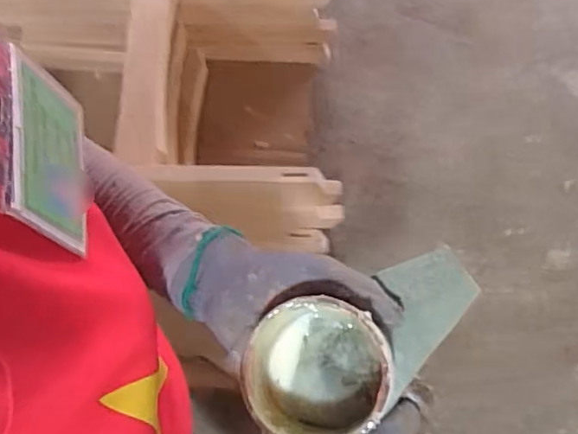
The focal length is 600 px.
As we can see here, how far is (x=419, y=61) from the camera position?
1.734m

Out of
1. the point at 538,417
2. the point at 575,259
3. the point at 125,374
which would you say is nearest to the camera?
the point at 125,374

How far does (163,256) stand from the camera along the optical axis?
40.1 centimetres

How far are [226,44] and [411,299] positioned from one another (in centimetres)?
121.2

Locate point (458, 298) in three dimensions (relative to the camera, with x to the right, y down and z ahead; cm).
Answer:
(10.0, 4.8, 35.4)

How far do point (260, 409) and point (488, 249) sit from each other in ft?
4.241

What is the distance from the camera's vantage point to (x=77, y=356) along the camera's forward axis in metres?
0.300

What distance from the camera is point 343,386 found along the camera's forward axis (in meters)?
0.360

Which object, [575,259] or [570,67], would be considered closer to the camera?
[575,259]

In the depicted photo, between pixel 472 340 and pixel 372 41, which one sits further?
pixel 372 41

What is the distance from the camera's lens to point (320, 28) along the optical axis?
1.391 metres

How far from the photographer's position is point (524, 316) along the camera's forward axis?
4.724 feet

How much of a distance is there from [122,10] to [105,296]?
3.854 ft

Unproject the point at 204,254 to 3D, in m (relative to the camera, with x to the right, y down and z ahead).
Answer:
(-0.055, 0.025, 0.389)

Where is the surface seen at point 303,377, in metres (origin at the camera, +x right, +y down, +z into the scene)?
(0.009, 0.098, 0.364)

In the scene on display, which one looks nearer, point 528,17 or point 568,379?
point 568,379

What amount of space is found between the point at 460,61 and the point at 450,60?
31 mm

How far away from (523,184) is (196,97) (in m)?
0.875

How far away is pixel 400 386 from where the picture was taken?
354 millimetres

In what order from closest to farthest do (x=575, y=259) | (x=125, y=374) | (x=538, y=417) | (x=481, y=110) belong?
(x=125, y=374) → (x=538, y=417) → (x=575, y=259) → (x=481, y=110)

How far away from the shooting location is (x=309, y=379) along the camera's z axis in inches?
14.31

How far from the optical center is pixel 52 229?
0.295 m

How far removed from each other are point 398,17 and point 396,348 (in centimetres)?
161.3
